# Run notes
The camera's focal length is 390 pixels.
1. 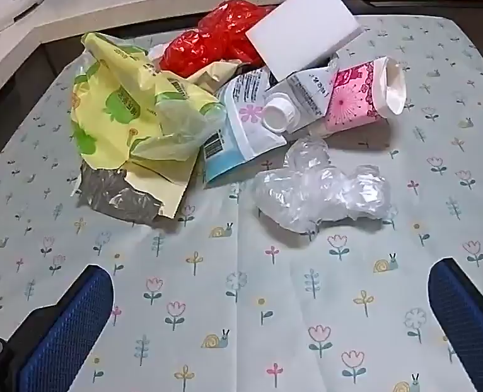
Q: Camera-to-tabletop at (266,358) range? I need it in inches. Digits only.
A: 9.9
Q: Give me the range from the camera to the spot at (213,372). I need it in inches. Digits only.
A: 9.8
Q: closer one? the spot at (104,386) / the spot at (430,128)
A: spot at (104,386)
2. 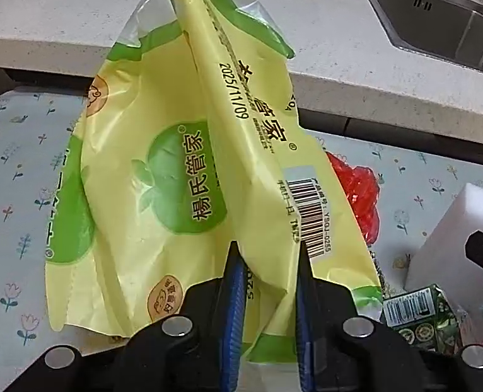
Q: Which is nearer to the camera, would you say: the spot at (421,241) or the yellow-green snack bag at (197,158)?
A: yellow-green snack bag at (197,158)
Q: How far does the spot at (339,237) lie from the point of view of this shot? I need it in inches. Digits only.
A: 5.8
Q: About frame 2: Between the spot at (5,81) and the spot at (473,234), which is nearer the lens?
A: spot at (473,234)
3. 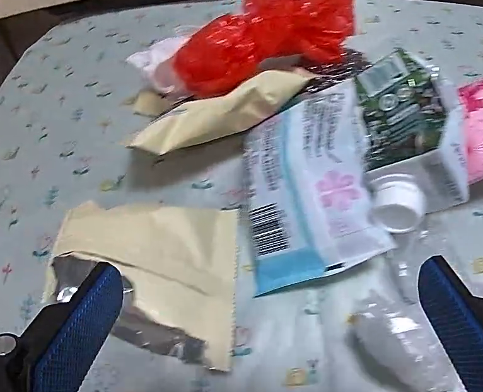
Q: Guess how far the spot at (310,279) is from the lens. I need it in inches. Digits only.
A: 8.3
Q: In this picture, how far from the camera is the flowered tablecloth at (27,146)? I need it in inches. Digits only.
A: 13.1
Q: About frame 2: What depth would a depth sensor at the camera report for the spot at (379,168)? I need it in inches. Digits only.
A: 15.0
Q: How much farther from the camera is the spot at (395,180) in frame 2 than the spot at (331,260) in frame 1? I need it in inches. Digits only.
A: 3.2
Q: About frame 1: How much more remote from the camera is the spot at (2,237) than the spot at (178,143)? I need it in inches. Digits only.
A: 2.3
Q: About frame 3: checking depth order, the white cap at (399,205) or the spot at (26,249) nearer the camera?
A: white cap at (399,205)
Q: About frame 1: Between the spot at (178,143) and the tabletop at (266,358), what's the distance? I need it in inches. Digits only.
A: 7.1
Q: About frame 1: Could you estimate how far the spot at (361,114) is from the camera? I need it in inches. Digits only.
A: 12.6
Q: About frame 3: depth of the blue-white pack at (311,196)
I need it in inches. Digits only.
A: 8.2
